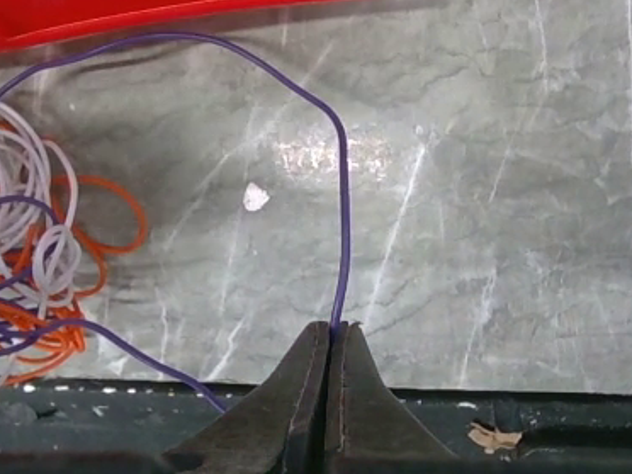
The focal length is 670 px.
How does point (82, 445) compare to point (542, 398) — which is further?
point (82, 445)

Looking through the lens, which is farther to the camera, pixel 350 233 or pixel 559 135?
pixel 350 233

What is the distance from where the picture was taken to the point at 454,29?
0.185 metres

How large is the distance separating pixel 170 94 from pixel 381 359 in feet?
0.370

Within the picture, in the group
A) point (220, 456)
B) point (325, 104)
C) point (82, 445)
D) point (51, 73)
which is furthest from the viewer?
point (82, 445)

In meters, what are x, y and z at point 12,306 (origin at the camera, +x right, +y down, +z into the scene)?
(-0.103, 0.024, 0.232)

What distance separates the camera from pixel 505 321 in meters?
0.213

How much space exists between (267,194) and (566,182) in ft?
0.307

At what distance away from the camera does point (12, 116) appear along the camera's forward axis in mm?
233

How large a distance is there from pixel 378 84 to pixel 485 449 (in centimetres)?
13.1

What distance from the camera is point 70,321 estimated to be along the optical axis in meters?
0.253

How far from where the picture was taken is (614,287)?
198 mm

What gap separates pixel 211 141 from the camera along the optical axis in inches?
8.65

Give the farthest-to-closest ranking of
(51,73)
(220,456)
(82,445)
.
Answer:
(82,445), (51,73), (220,456)

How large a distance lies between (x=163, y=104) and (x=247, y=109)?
0.029 metres

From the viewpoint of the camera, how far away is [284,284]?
0.231 meters

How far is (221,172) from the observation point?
0.222 m

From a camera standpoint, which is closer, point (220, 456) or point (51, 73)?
point (220, 456)

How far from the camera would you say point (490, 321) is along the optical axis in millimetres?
214

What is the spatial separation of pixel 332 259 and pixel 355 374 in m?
0.116

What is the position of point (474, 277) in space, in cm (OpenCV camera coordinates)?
(5.1, 1.3, 21.0)

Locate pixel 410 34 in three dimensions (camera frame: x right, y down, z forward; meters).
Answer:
(0.027, -0.057, 0.189)

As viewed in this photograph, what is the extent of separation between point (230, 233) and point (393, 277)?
0.058m
